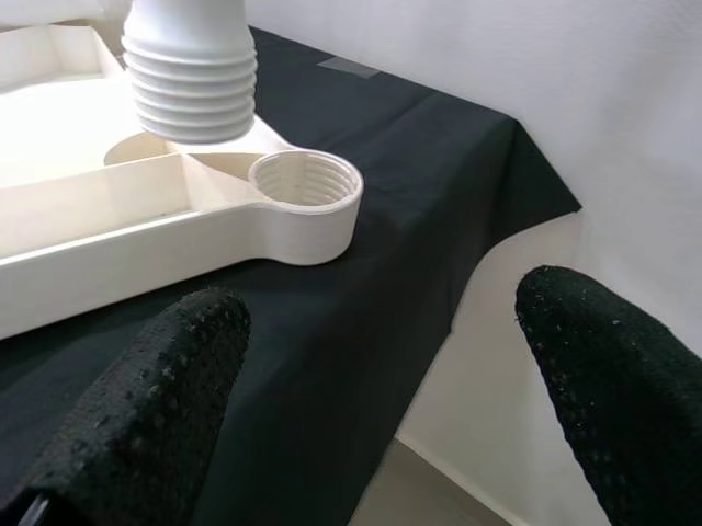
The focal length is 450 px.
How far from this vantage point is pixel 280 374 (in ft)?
0.661

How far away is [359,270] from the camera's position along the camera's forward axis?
0.263 meters

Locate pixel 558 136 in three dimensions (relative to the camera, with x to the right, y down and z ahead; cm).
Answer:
(19.2, -12.0, 41.6)

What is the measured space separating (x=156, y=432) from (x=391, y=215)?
0.260 metres

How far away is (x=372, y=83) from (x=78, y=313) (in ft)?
1.277

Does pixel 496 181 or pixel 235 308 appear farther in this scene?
pixel 496 181

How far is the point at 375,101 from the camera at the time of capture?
0.454 m

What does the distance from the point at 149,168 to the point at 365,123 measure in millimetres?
215

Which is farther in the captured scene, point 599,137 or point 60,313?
point 599,137

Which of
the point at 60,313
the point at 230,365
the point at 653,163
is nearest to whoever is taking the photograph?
the point at 230,365

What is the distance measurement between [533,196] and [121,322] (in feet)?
1.314

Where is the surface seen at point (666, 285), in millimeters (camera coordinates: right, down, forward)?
(292, 20, 414)

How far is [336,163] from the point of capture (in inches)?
10.61

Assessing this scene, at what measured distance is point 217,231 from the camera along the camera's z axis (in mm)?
224

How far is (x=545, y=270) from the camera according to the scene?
3.89 inches

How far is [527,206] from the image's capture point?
0.470 meters

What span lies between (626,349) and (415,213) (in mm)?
252

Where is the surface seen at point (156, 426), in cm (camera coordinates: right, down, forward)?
(-2.8, 2.3, 6.2)

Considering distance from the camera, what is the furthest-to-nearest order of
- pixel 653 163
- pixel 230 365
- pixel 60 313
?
1. pixel 653 163
2. pixel 60 313
3. pixel 230 365

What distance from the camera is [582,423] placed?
77 mm

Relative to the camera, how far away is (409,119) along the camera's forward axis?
0.424 m

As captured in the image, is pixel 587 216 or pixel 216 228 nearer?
pixel 216 228

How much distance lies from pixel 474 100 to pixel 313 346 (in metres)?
0.349
